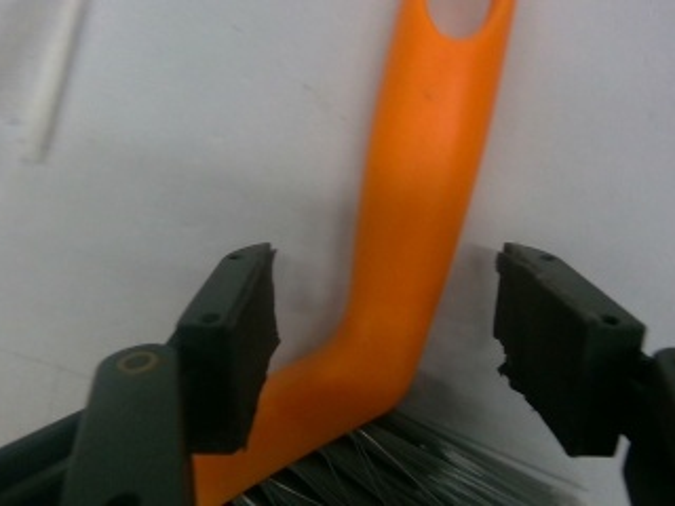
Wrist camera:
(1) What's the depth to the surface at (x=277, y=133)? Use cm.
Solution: Around 11.2 centimeters
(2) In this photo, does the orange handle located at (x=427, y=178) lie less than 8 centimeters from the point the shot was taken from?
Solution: No
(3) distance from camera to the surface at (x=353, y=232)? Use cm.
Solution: Around 11.3 centimeters
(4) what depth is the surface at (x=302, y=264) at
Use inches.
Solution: Around 4.5 inches
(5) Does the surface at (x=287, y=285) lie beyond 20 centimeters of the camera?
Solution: No
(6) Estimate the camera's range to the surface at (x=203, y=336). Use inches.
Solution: Around 2.7 inches
